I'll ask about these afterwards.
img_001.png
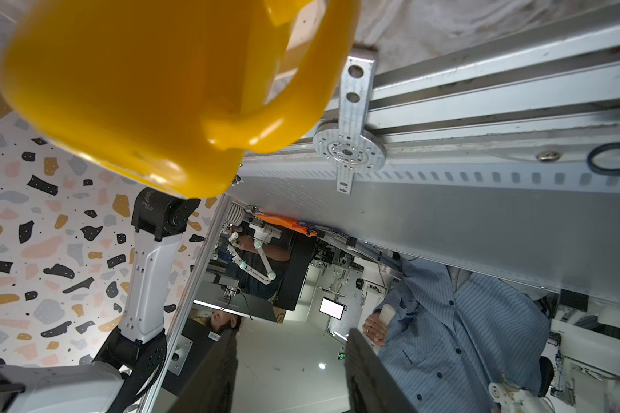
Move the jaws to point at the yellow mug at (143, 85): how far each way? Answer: Left by 4.0 centimetres and up by 8.4 centimetres.
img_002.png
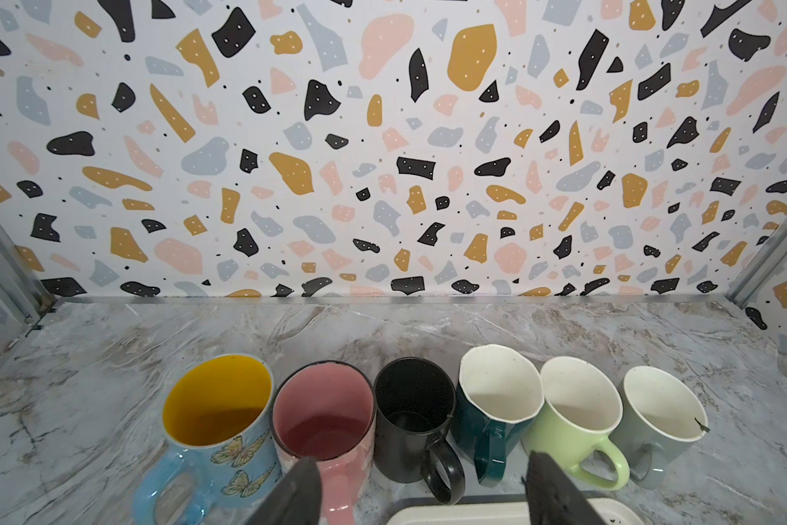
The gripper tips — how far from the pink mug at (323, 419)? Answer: 30.2 centimetres.
